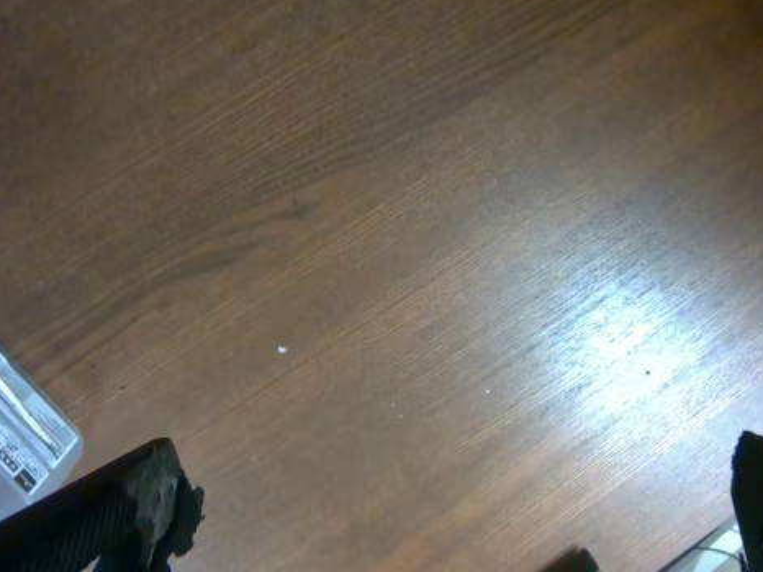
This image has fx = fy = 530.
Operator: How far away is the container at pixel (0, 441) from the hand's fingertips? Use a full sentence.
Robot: Right now, the container at pixel (0, 441) is 9.9 inches from the gripper tips.
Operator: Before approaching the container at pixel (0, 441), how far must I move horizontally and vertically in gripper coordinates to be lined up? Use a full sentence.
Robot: In the tool frame, pointing the fingers straight at the container at pixel (0, 441) calls for a shift of 7.9 inches to the left and 3.9 inches down.
